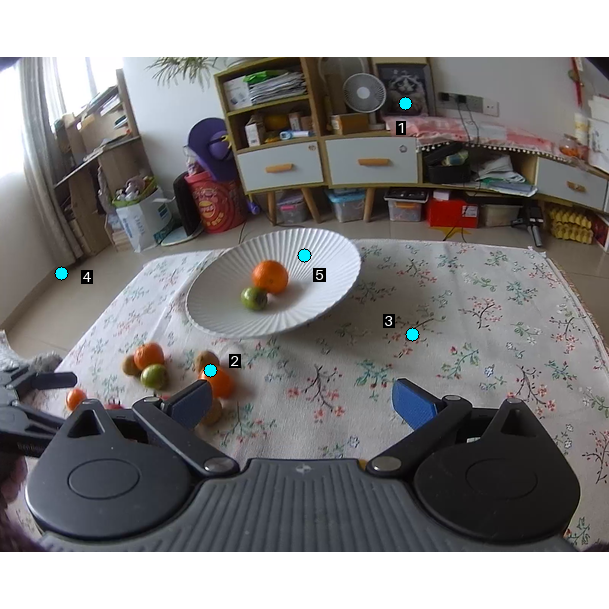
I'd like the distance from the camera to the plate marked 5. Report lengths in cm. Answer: 37 centimetres.
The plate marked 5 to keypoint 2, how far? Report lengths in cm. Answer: 20 centimetres.
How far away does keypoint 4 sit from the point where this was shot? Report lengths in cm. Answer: 176 centimetres.
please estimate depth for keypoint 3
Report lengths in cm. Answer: 27 centimetres.
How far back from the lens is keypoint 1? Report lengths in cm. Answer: 95 centimetres.
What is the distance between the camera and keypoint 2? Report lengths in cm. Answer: 25 centimetres.
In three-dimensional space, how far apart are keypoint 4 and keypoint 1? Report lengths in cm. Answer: 273 centimetres.
